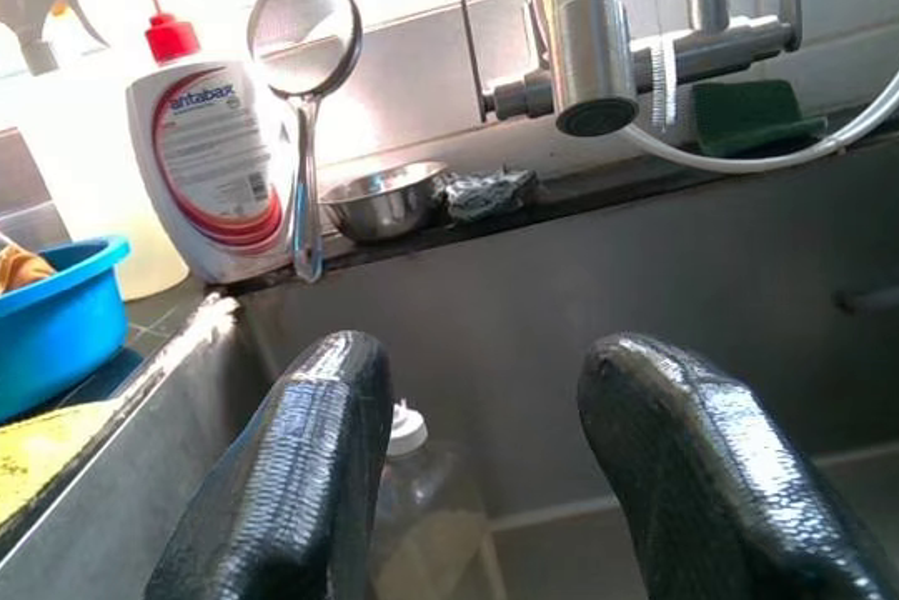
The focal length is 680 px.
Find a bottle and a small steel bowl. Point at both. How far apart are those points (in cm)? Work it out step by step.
Bottle: pixel (217, 165), depth ≈ 41.7 cm
Small steel bowl: pixel (390, 204), depth ≈ 41.8 cm
Gap in the image plane ≈ 11.0 cm
Depth gap = 41.8 - 41.7 = 0.1 cm
Total distance = √(gap in the image plane² + depth gap²) = √(11.0² + 0.1²) = 11.0 cm
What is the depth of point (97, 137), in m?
0.437
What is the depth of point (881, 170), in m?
0.401
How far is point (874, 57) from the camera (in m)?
0.442
